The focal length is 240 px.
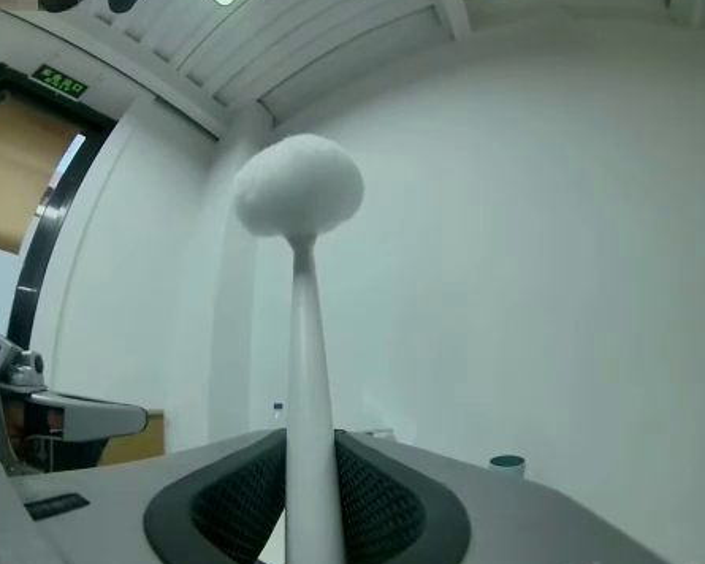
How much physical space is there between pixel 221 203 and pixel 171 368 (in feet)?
3.134

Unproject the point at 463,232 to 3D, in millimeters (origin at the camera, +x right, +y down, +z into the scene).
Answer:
(382, -174, 805)

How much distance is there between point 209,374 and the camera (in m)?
0.815

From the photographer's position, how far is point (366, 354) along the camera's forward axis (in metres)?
0.802

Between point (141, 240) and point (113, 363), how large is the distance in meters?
0.698

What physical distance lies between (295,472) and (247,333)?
109.5cm

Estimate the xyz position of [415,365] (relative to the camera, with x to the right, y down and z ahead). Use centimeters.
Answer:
(20.4, 25.7, 72.4)

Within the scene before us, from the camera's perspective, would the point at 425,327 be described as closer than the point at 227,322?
Yes

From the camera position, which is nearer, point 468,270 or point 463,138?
point 468,270

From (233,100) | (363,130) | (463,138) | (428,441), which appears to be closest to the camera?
(428,441)

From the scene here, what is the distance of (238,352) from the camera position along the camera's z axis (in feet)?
3.181

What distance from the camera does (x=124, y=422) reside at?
12.0 centimetres

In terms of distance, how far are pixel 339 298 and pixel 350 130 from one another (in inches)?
38.39

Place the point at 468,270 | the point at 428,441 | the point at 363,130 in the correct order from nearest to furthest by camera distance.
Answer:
the point at 428,441
the point at 468,270
the point at 363,130

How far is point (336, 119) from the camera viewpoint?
1.361m

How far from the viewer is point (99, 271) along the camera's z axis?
2.620ft

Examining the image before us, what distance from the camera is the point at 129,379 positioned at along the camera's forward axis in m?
0.792

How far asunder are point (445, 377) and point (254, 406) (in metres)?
0.806

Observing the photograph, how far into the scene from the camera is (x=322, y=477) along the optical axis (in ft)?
0.244

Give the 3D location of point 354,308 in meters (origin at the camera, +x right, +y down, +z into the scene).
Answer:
(0.007, 0.096, 0.883)

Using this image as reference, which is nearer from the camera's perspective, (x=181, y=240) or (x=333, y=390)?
(x=333, y=390)

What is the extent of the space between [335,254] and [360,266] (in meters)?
0.139

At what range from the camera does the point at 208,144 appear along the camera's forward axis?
5.358ft
